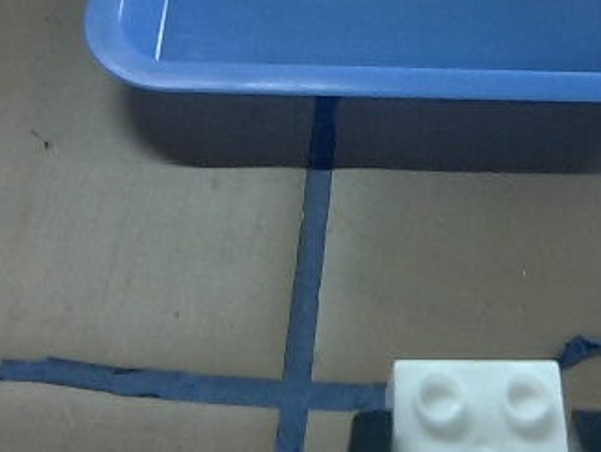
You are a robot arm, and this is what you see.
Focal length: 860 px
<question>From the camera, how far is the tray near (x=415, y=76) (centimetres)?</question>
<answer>33 cm</answer>
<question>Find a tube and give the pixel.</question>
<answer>I don't see a tube.</answer>
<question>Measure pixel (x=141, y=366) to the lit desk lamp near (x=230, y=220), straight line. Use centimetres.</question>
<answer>I'd need a view that shows the lit desk lamp, and this one doesn't.</answer>
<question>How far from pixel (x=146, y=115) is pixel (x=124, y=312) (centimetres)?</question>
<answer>9 cm</answer>
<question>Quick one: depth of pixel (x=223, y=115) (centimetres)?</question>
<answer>36 cm</answer>
